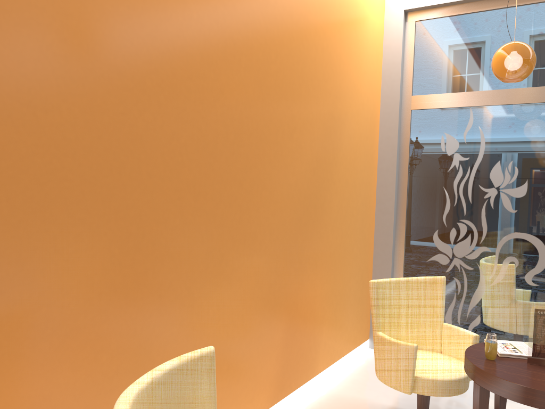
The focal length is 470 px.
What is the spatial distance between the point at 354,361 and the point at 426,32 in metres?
3.34

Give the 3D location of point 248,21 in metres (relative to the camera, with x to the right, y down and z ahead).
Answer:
(-0.15, -1.10, 2.83)

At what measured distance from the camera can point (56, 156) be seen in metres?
1.80

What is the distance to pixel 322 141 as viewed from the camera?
12.4 feet

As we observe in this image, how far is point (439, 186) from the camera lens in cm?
469

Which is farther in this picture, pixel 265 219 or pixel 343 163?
pixel 343 163

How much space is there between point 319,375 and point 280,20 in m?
2.94

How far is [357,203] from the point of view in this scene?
4505 mm

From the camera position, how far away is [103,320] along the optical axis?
6.65 feet

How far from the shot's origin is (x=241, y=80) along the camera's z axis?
110 inches

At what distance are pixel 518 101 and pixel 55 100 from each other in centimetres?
402

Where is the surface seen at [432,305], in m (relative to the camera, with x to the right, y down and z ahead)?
(1.21, 0.76, 3.56)

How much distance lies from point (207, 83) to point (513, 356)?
2.37 metres

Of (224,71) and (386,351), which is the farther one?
(386,351)

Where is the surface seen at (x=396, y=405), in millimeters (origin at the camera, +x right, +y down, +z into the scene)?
(956, 1545, 3630)

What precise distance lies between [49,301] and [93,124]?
2.37 feet

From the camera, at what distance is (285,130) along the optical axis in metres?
3.26

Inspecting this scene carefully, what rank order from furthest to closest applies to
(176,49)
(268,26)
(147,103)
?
(268,26) > (176,49) > (147,103)

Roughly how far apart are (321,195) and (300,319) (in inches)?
38.9

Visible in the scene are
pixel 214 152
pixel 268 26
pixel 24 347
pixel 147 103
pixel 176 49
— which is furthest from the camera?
pixel 268 26

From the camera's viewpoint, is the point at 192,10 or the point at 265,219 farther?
the point at 265,219

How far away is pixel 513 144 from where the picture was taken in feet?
14.3

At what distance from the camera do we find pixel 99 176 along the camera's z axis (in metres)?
1.98
